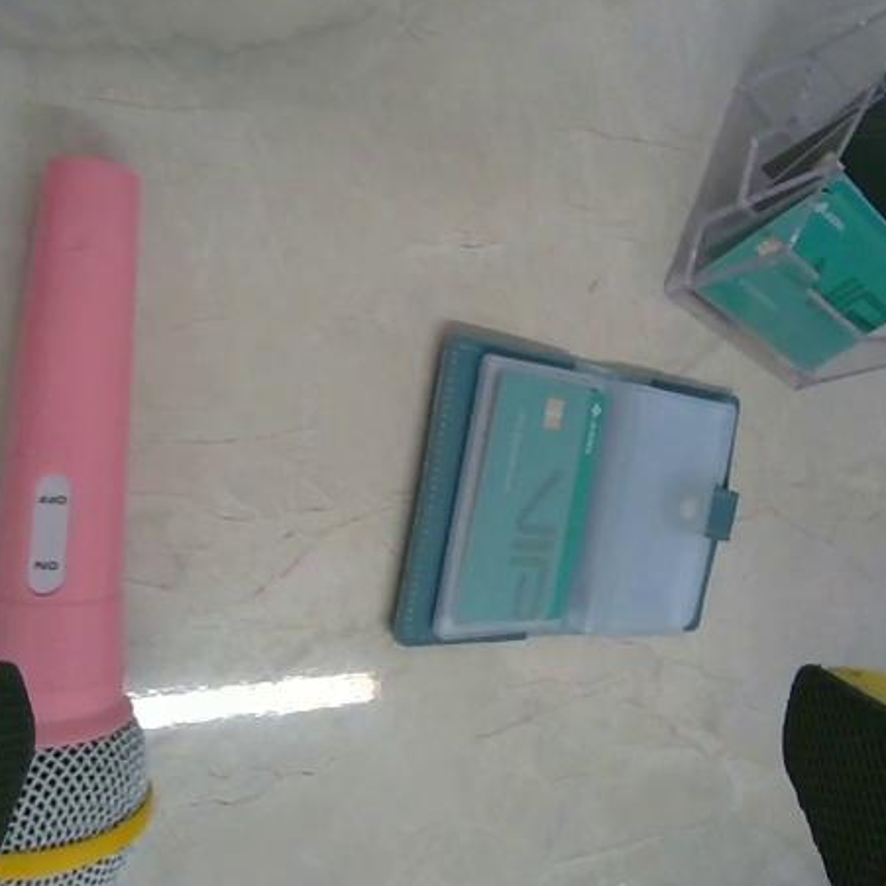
### Is the teal-green card at <527, 513>'s pixel column index in the image higher than the mic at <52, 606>'s?
yes

### If the camera focused exactly on the mic, would the teal-green card at <527, 513> be blurred because it lies behind the focus or in front of the focus?
behind the focus

### Nudge the teal-green card at <527, 513> a little rightward in the picture: are the mic and the teal-green card at <527, 513> then closer together or further apart?
further apart

